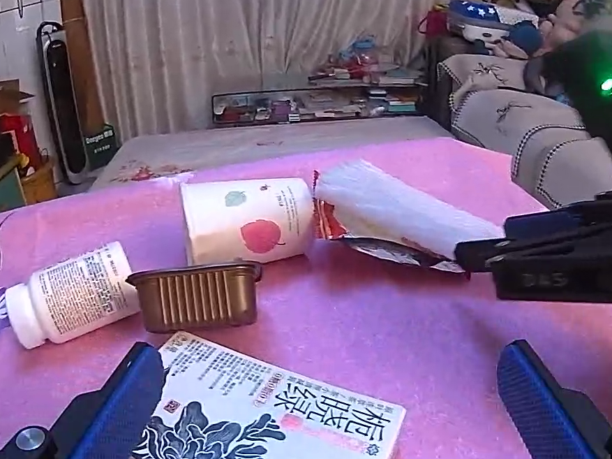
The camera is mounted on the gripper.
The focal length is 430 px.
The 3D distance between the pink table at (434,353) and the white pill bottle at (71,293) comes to 20.9 cm.
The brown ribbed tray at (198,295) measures 3.1 cm across.
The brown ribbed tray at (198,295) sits 19.7 cm from the camera.
